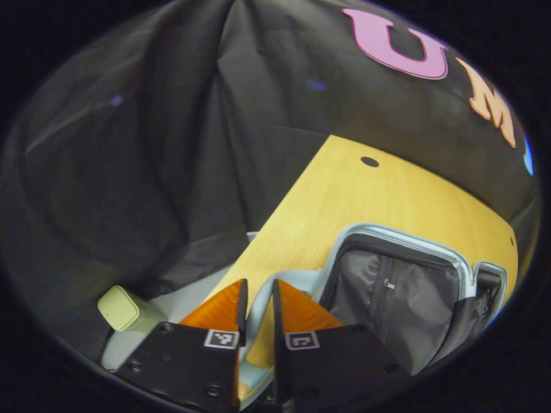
Find the wooden table and give the pixel. It may not be in the frame, in which case answer "N/A".
=> (356,195)
